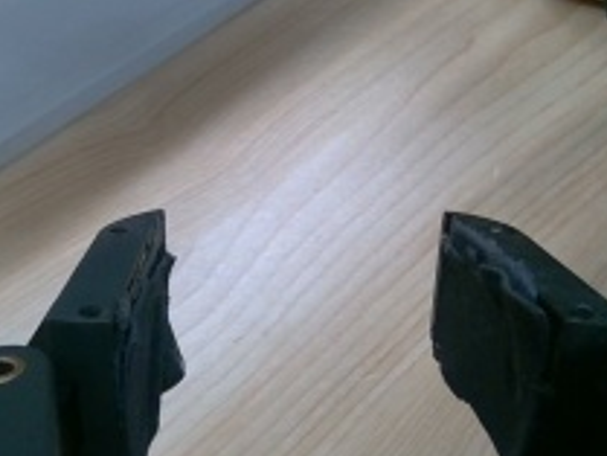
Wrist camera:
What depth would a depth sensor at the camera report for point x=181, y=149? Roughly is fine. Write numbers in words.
Two hundred thirty-two millimetres
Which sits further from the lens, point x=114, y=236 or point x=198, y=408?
Point x=198, y=408
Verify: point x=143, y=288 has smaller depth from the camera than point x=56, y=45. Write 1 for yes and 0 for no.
1
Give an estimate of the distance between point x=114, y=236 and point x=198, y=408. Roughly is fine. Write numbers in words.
One hundred fifteen millimetres
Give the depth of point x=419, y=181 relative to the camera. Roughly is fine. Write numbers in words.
Two hundred forty-six millimetres
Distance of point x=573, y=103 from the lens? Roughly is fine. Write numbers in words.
Two hundred seventy-nine millimetres
